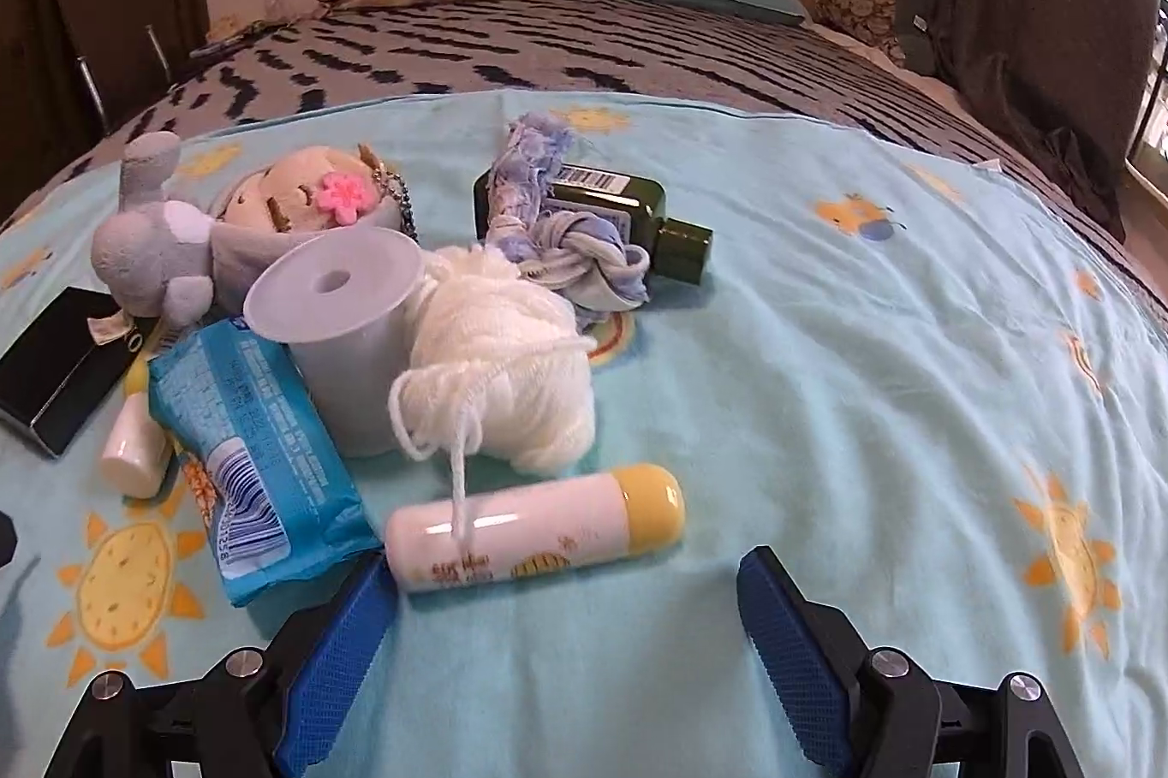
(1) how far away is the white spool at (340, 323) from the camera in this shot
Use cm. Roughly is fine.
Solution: 11cm
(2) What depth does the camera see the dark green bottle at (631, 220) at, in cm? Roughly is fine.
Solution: 15cm
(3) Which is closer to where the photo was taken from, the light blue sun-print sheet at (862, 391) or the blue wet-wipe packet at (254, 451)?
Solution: The blue wet-wipe packet
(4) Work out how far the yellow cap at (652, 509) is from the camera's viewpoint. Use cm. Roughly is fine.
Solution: 11cm
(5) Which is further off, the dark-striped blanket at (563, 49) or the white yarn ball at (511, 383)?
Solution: The dark-striped blanket
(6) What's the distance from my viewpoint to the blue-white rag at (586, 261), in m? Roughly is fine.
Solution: 0.14m
